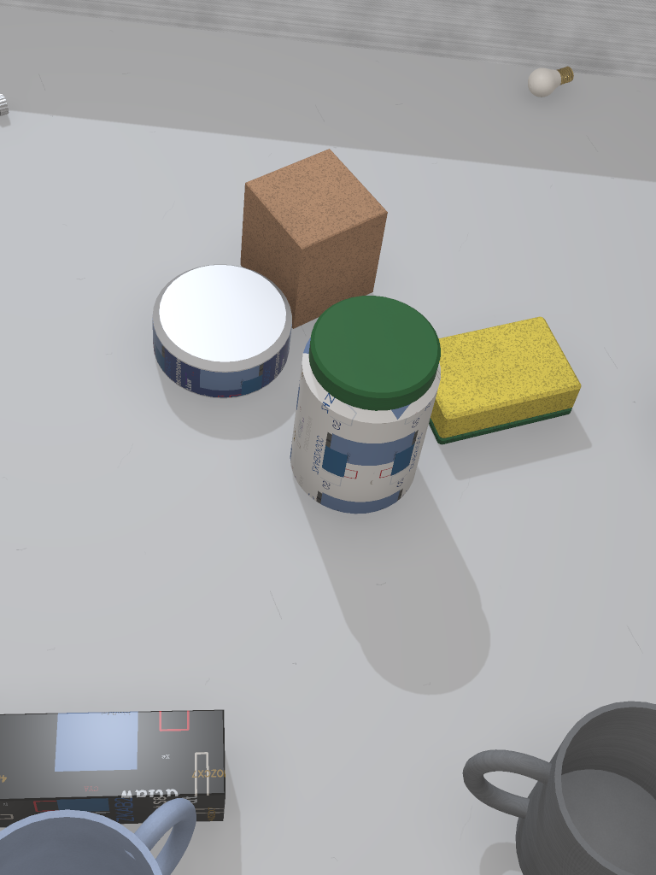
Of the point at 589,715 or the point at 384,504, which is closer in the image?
the point at 589,715

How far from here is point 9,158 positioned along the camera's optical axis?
90.8 cm

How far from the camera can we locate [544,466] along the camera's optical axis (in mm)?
802

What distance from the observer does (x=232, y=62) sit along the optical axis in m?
0.987

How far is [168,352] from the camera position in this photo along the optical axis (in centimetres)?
78.7

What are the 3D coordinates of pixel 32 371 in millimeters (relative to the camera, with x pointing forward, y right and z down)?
(807, -180, -40)

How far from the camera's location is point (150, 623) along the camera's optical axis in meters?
0.717

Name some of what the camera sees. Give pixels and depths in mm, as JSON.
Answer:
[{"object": "mug", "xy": [591, 792], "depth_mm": 682}, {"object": "jar", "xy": [364, 403], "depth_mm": 681}]

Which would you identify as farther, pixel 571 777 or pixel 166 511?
pixel 166 511

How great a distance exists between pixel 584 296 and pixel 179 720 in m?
0.414

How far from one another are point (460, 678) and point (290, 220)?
0.289 metres

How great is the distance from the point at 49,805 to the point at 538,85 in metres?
0.633

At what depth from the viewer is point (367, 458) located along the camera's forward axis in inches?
28.18

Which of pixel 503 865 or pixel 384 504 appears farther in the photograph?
pixel 384 504

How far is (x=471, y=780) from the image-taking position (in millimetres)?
636

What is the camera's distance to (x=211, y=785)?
2.064 feet

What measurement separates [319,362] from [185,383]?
0.141m

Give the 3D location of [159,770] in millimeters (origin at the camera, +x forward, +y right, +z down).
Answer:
(631, -81, 159)
